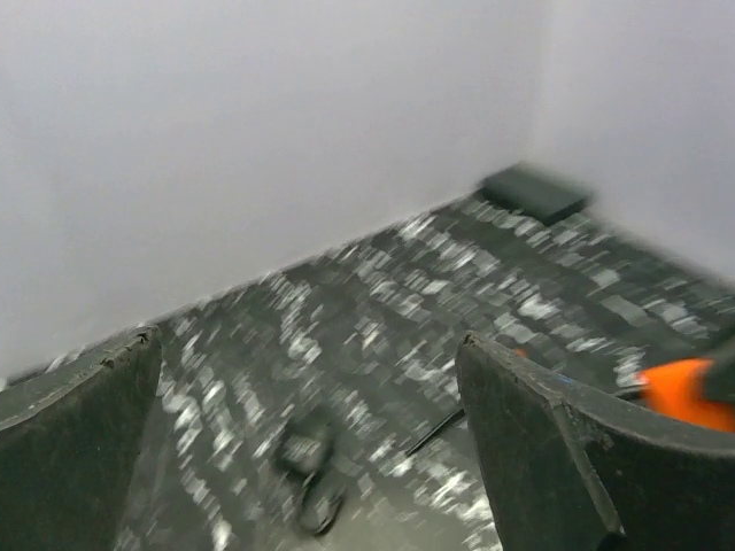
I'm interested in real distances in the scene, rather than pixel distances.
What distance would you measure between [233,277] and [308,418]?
302 millimetres

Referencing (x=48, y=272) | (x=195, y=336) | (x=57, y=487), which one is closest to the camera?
(x=57, y=487)

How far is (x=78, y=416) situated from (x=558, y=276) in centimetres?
73.8

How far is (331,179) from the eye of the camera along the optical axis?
0.768m

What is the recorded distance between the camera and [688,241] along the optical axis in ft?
2.547

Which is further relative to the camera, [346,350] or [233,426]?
[346,350]

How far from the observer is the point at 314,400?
0.586 meters

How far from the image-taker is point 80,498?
0.093 meters

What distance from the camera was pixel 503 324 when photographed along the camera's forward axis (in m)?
0.676

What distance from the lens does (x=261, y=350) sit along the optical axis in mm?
651

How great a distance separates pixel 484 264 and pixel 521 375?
68.7 centimetres

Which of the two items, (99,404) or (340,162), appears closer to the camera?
(99,404)

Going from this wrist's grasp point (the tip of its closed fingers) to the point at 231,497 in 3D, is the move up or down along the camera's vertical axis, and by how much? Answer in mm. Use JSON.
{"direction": "down", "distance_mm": 207}

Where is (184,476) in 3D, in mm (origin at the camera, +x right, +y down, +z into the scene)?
(-195, 215, 507)

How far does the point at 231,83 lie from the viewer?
0.609m

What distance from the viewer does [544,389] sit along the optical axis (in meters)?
0.099

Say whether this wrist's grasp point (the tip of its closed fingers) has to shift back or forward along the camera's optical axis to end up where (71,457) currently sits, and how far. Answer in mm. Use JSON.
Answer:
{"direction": "back", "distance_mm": 58}

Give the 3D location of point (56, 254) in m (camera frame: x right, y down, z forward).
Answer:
(-0.395, -0.027, 0.592)

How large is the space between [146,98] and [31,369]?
0.407 metres

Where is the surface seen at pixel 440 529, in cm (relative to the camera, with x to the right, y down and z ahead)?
(6.7, 23.5, 46.3)

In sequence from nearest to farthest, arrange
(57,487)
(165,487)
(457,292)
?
(57,487), (165,487), (457,292)

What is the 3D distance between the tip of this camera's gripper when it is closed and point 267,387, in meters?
0.482

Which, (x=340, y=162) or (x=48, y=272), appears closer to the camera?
(x=48, y=272)

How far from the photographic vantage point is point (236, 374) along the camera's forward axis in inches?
24.40

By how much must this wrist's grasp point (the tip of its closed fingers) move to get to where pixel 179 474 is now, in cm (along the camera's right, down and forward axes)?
(-18.3, 19.5, 36.3)

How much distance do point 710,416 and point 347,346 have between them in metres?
0.453

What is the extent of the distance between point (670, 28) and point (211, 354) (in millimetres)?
745
